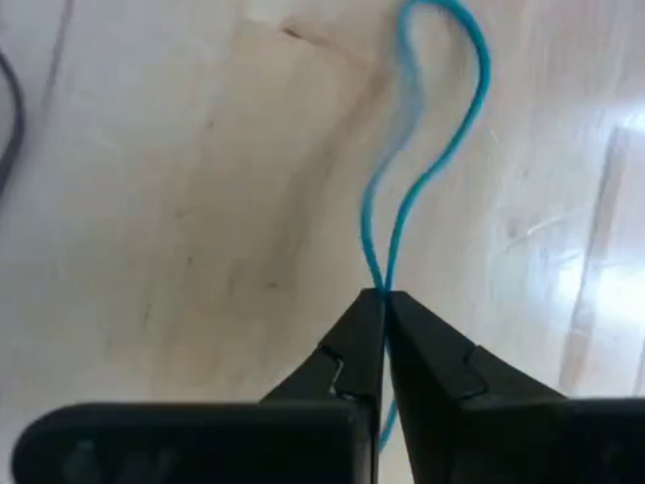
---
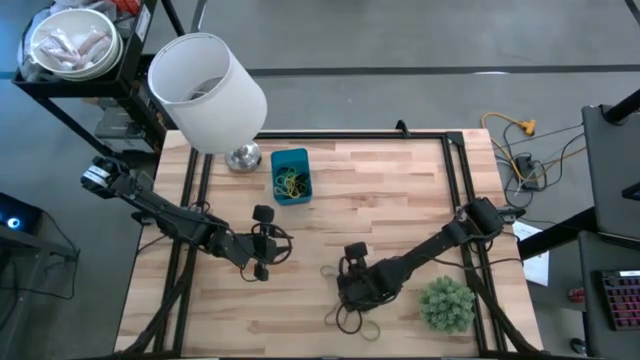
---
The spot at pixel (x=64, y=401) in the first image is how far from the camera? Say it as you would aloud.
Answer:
one hundred two millimetres
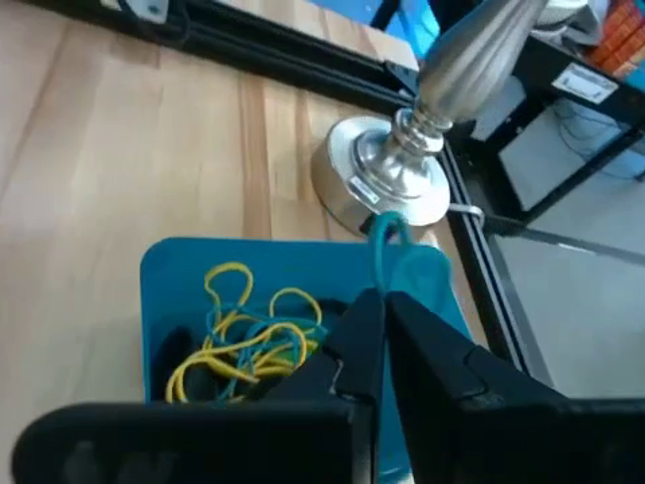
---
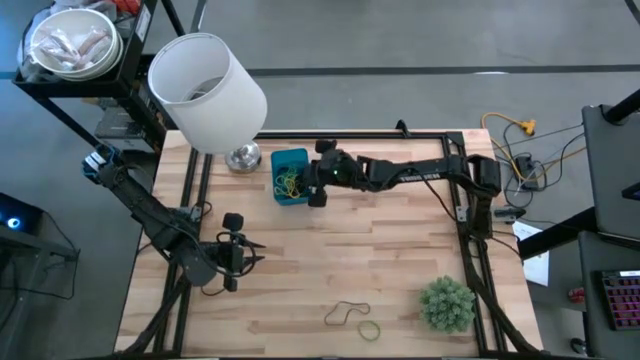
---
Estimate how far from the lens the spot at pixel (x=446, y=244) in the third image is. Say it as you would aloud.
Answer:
four hundred five millimetres
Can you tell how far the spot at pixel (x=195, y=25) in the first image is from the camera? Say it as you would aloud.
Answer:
one hundred four millimetres
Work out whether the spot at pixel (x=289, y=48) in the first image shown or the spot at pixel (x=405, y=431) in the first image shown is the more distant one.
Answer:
the spot at pixel (x=289, y=48) in the first image shown
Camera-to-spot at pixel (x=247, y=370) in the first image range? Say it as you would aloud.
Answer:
one hundred fourteen millimetres
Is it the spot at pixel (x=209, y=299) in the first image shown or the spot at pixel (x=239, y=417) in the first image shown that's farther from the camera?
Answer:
the spot at pixel (x=209, y=299) in the first image shown
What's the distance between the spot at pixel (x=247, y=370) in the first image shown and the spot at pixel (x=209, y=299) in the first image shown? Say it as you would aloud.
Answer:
twenty-one millimetres
